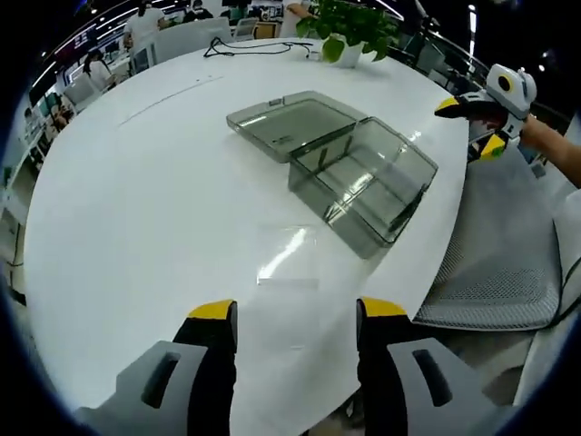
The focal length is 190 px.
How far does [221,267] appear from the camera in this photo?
15.0cm

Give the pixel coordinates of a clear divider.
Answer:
[289,262]

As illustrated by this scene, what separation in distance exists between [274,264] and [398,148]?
215 mm

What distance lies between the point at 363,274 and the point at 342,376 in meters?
0.10

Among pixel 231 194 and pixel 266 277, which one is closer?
pixel 266 277

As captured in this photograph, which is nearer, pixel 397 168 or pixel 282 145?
pixel 282 145

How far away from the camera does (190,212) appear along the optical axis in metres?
0.17

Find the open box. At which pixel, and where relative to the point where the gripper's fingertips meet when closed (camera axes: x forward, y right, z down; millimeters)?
(349, 232), offset (46, 44, -46)

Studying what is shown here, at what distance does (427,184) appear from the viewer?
16.8 cm

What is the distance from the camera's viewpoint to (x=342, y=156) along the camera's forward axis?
232mm

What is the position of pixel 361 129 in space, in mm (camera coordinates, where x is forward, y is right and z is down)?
(225, 89, -117)

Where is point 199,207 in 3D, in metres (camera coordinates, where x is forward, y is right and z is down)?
(0.176, -0.096, -0.010)

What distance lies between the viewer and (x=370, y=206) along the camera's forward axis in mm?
199

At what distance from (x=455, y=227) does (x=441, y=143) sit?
24.0 centimetres

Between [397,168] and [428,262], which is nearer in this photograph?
[428,262]

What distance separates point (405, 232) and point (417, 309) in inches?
3.44

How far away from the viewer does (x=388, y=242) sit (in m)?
0.13

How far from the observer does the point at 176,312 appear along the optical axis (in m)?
0.12

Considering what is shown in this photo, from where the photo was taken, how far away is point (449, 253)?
0.19 meters
